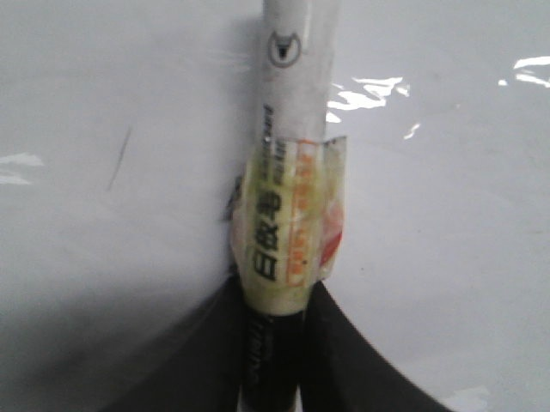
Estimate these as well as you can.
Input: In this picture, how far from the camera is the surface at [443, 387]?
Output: Somewhere near 13.4 centimetres.
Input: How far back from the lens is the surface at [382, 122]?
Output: Roughly 11.1 centimetres.
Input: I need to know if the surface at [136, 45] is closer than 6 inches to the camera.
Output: Yes.
